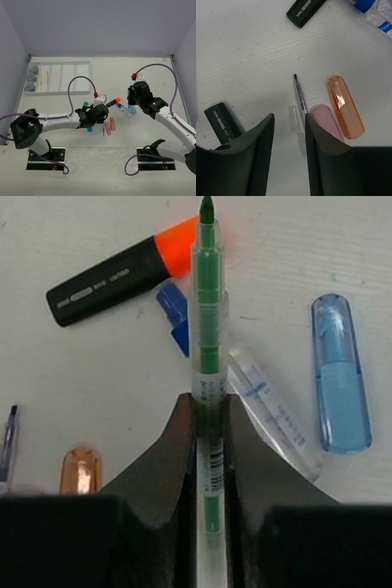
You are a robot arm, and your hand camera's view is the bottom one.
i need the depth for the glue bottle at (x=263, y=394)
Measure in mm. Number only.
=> 286
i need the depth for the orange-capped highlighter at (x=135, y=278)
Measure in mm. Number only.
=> 290
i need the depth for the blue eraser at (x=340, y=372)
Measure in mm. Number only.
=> 276
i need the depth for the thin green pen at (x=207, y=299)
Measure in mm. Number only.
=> 126
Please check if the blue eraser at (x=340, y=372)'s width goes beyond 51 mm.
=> no
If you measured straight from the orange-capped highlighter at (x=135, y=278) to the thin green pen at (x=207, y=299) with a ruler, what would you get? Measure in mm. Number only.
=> 170
